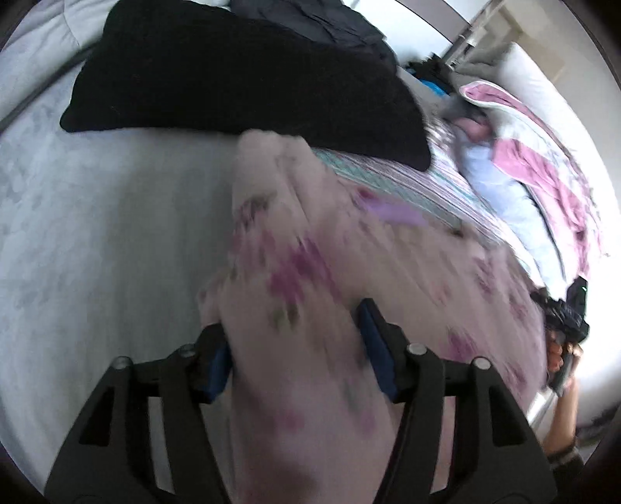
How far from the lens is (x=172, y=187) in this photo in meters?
0.187

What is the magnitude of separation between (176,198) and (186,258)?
0.057 metres

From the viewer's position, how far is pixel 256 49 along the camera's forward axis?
22.5cm

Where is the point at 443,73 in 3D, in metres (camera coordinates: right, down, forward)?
(0.985, -1.212, 1.103)

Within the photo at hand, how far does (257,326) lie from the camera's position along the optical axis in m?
0.101

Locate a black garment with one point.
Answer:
[233,74]

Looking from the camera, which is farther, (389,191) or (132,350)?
(389,191)

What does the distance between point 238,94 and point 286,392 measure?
0.878ft

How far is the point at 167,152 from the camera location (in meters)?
0.197

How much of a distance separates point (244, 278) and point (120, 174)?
170mm

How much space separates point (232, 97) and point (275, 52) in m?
0.110

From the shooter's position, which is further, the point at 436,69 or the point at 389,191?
the point at 436,69

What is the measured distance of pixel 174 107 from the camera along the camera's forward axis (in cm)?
18.9

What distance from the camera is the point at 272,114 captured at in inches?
9.23

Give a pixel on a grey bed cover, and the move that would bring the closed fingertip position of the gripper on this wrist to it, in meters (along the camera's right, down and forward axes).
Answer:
(97, 233), offset (-0.166, -0.046, 0.009)

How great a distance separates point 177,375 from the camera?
0.060 metres

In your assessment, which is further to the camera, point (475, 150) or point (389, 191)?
point (475, 150)

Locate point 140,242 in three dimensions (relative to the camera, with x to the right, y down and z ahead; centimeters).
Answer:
(-12.7, -0.3, 15.7)

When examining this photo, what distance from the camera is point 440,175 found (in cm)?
45.0
